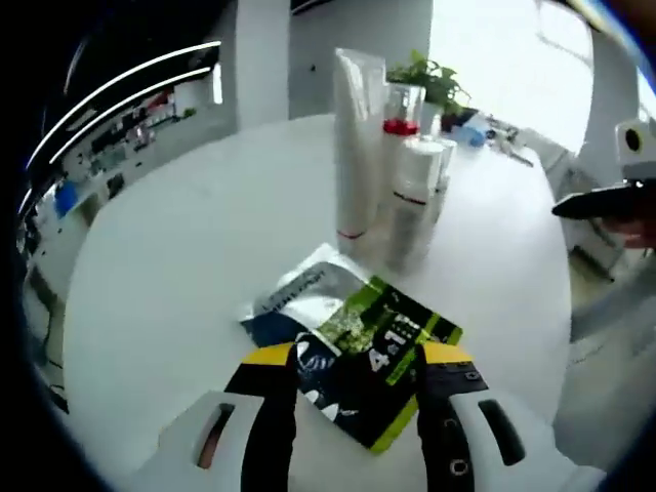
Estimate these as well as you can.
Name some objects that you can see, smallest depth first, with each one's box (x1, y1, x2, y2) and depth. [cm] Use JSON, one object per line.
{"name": "white squeeze tube", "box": [333, 48, 386, 258], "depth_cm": 11.6}
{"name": "white cosmetic bottle", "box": [429, 137, 457, 224], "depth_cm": 15.2}
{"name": "black green packet", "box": [239, 244, 462, 454], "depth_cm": 15.7}
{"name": "white cosmetic bottle", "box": [379, 83, 425, 214], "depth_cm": 15.7}
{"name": "white cosmetic bottle", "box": [385, 137, 444, 274], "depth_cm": 16.6}
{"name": "green potted plant", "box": [386, 50, 470, 134], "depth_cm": 66.2}

